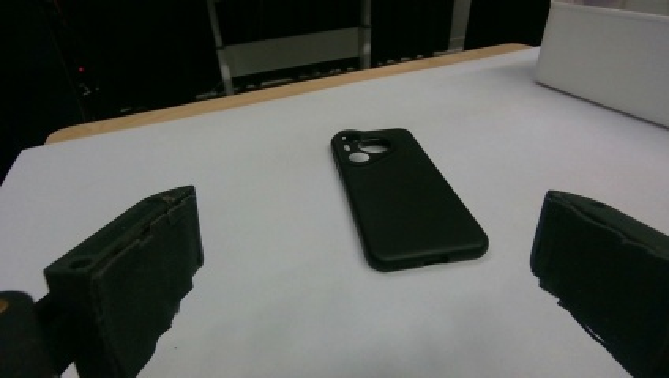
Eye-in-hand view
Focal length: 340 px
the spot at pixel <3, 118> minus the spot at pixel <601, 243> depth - 102 cm
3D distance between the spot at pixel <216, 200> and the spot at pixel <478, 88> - 35 cm
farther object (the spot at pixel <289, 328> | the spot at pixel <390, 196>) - the spot at pixel <390, 196>
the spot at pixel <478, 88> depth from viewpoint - 44 cm
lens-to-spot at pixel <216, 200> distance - 27 cm
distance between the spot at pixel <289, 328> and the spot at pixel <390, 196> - 12 cm
